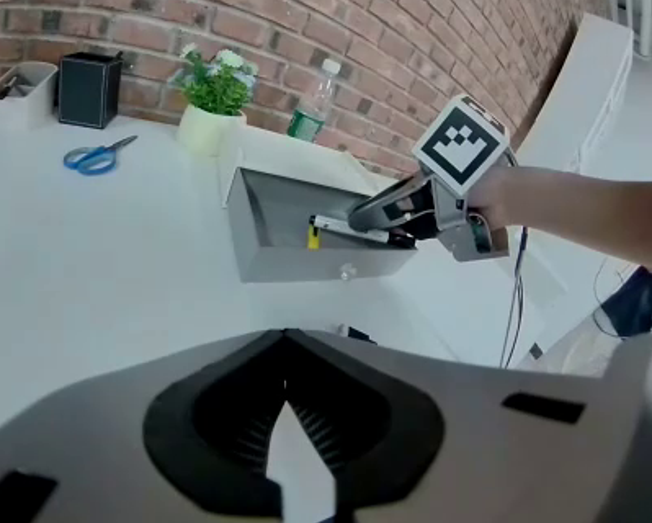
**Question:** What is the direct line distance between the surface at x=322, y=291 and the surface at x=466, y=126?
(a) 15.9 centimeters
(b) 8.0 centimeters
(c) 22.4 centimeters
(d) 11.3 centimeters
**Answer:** c

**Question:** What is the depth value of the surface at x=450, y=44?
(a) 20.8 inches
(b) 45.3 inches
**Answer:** a

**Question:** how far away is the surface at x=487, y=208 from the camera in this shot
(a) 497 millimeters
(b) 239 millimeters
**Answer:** b

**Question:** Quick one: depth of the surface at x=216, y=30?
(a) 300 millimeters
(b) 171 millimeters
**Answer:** a

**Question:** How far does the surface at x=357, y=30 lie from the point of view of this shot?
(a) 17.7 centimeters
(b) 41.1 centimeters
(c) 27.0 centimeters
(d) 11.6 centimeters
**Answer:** b

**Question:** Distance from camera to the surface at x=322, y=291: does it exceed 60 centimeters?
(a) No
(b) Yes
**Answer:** a

